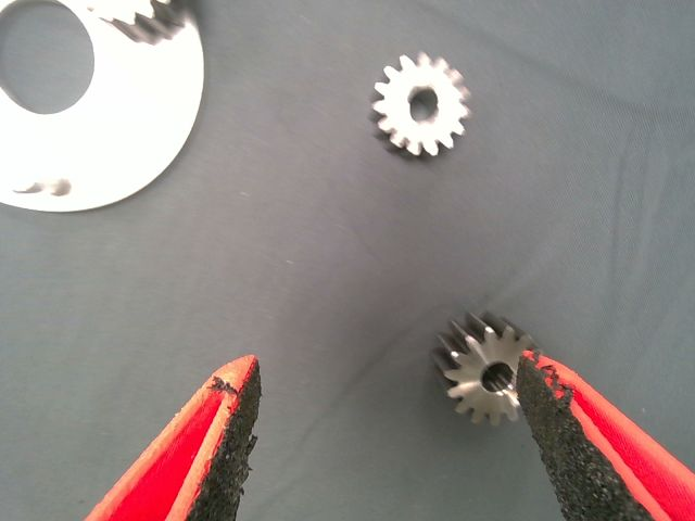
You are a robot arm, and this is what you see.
Of the point at (194,503) and the point at (254,249), the camera is closer to the point at (194,503).
The point at (229,126) is at a depth of 20.3 centimetres.
Seen from the camera, the point at (396,127) lies at a depth of 20.5 centimetres.
